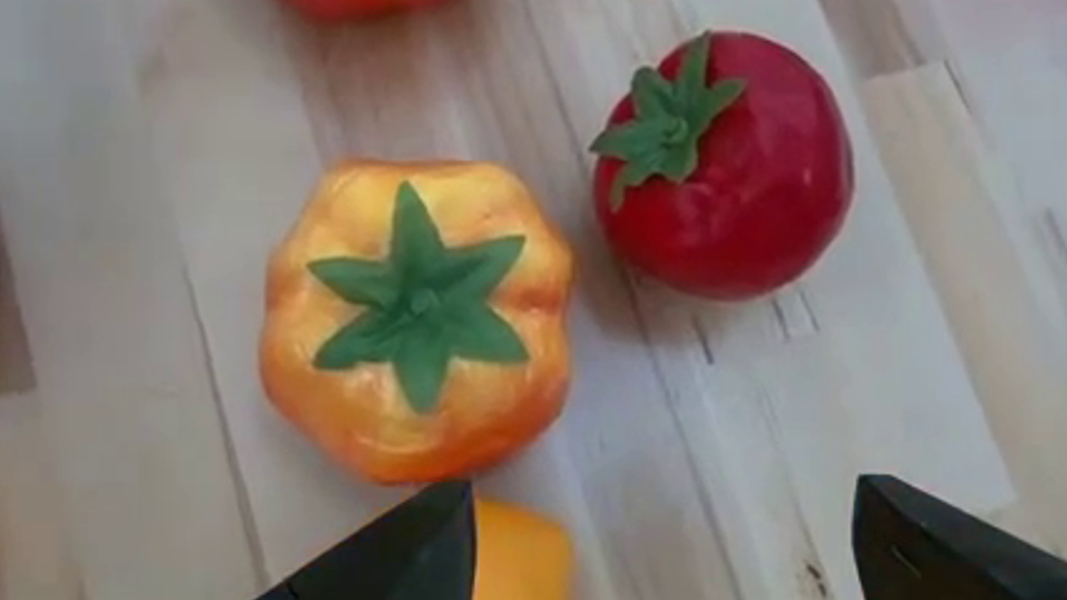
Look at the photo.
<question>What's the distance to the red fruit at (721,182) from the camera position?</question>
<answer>About 197 mm from the camera.</answer>
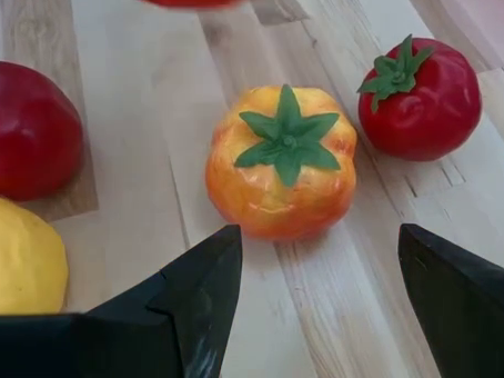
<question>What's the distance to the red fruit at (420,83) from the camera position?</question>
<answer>About 186 mm from the camera.</answer>
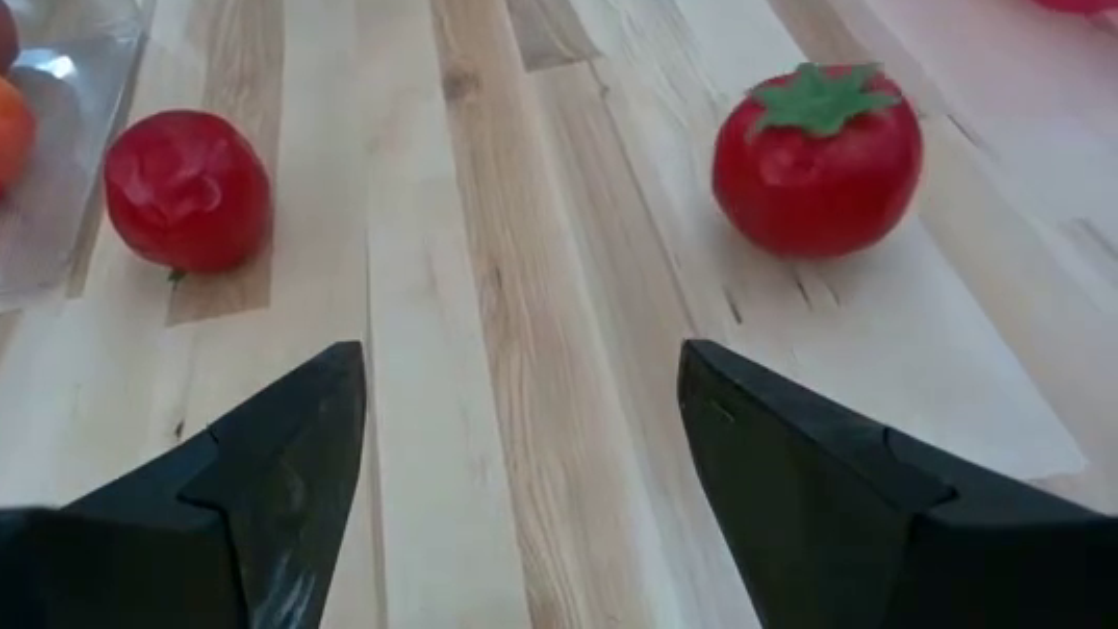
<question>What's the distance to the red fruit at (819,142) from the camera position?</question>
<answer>About 222 mm from the camera.</answer>
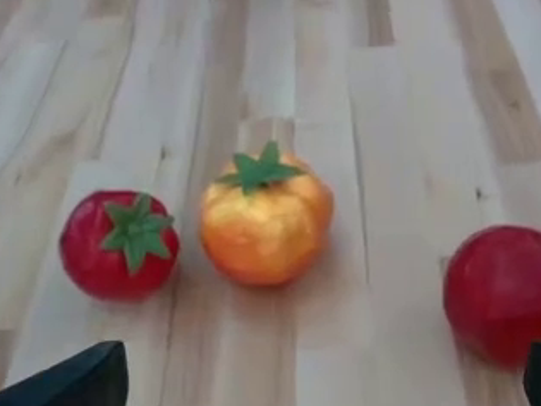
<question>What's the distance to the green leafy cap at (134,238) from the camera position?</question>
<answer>About 308 mm from the camera.</answer>
